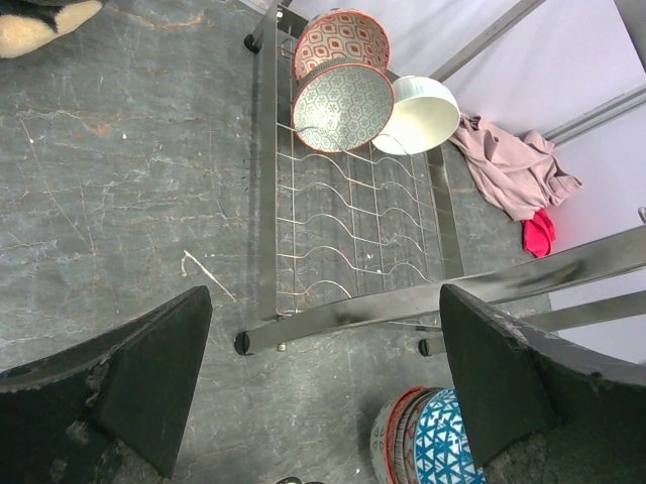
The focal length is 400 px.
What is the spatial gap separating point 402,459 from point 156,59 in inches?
18.35

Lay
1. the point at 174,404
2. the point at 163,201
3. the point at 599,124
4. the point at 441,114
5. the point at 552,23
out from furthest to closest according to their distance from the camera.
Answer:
the point at 599,124, the point at 552,23, the point at 441,114, the point at 163,201, the point at 174,404

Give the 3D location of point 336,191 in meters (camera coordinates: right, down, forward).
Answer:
(0.010, -0.067, 0.522)

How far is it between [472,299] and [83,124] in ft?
1.21

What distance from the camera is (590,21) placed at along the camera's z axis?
60.5 centimetres

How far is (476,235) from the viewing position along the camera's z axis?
712 millimetres

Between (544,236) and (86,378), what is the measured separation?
0.93m

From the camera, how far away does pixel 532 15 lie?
58.6 centimetres

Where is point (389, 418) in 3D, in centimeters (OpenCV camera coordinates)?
(5.8, 17.3, 38.1)

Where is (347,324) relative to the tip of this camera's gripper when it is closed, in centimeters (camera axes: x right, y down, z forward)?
(1.5, 3.8, 12.3)

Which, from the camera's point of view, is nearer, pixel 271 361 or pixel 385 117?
pixel 271 361

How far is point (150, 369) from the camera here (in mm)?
98

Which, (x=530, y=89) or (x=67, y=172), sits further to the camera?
(x=530, y=89)

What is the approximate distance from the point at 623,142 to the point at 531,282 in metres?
0.79

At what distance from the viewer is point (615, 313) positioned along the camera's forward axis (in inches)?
13.90

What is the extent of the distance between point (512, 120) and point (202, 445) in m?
0.84

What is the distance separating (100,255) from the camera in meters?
0.32

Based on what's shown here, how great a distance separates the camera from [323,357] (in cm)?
42.5

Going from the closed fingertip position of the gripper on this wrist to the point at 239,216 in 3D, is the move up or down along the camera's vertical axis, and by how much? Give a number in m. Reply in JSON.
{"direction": "up", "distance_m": 0.046}

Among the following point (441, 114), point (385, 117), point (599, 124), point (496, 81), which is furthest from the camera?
point (599, 124)

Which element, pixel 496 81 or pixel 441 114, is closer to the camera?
pixel 441 114

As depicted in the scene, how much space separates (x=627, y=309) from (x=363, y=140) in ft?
1.05

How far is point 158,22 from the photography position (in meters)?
0.43

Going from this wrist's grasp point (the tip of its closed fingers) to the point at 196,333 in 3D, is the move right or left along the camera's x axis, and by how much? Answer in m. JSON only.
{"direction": "left", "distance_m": 0.042}

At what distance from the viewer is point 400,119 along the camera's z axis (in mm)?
527

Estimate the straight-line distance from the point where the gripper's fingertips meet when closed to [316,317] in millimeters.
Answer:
146

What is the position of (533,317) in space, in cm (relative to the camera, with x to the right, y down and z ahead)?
(21.2, 7.8, 40.5)
